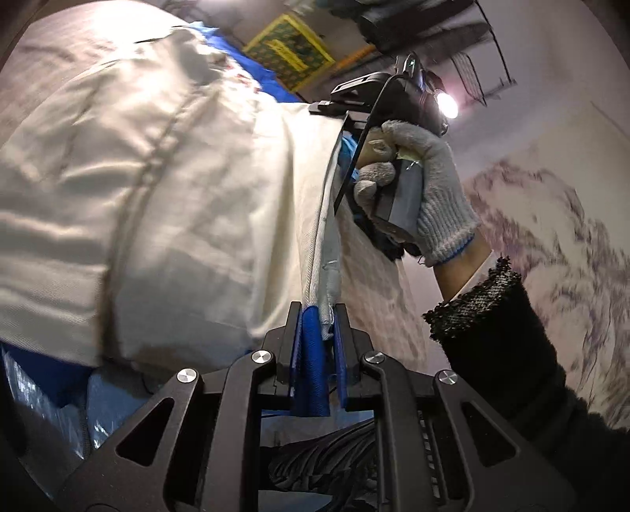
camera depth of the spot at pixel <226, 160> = 25.5 centimetres.
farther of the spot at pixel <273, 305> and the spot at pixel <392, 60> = The spot at pixel <392, 60>.
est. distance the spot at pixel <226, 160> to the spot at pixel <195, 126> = 5.9 centimetres.
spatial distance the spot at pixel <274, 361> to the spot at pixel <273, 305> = 13.5 centimetres.
